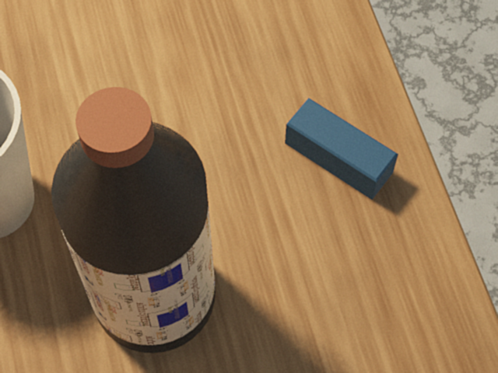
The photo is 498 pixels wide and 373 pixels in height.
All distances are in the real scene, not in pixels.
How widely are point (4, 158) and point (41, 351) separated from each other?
11.7 cm

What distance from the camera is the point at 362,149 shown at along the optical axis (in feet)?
1.932

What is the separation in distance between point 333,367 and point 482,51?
1319 mm

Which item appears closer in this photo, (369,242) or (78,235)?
(78,235)

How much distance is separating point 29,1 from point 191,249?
11.11 inches

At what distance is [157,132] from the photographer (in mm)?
432

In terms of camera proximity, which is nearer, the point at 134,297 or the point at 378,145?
the point at 134,297

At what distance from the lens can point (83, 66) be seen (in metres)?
0.645

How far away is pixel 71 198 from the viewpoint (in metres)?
0.433

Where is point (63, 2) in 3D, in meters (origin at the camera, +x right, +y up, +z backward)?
(-0.123, 0.122, -0.667)

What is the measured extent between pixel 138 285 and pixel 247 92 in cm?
20.6

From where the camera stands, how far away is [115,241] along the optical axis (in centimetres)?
43.3

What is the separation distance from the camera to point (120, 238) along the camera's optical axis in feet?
1.416

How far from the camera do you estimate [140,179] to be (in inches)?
16.42

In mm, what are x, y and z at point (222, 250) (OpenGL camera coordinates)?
(-16, -37, -588)

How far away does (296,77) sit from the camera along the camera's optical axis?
642 millimetres

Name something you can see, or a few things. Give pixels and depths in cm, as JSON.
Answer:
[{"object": "bottle", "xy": [137, 223], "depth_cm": 42.8}]
